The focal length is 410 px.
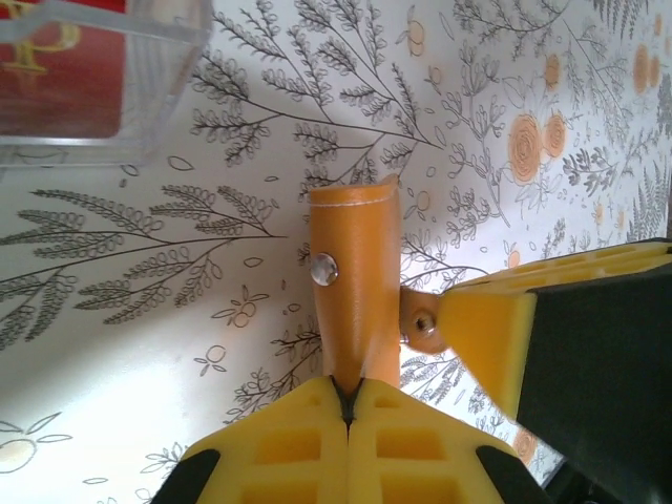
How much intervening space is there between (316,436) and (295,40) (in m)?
0.119

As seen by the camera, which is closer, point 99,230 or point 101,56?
point 101,56

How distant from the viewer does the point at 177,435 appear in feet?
0.398

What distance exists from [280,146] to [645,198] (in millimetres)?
424

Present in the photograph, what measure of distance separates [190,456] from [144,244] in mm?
66

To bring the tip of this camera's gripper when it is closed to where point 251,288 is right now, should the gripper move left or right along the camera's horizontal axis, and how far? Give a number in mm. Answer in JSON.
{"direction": "left", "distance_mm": 30}

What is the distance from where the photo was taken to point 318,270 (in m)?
0.082

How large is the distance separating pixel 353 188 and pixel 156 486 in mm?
106

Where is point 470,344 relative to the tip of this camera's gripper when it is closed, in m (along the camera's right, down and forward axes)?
(0.035, -0.008, 0.022)

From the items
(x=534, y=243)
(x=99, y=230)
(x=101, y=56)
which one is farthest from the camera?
(x=534, y=243)

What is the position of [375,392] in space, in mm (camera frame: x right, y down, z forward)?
(7, 28, 83)

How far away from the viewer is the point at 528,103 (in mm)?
234

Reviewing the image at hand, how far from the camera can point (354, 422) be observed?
7.0cm

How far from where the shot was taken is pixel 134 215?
107mm

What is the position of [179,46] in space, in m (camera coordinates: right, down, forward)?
(-0.042, -0.053, 0.105)

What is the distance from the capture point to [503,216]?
230 mm

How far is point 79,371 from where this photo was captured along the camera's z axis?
0.103 metres

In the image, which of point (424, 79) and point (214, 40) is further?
point (424, 79)

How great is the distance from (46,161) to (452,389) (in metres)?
0.199

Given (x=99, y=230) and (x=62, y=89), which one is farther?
(x=99, y=230)

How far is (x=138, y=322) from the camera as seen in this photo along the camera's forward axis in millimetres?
111

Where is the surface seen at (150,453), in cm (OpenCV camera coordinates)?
(-5.4, 5.8, 11.7)

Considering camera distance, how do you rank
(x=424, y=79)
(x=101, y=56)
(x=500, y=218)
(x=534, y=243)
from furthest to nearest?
(x=534, y=243) → (x=500, y=218) → (x=424, y=79) → (x=101, y=56)

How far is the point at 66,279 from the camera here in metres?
0.099

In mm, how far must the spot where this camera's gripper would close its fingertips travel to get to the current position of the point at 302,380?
60

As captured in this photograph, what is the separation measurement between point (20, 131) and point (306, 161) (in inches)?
3.07

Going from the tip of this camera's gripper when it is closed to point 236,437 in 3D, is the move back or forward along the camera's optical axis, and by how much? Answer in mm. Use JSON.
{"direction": "back", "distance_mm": 27}
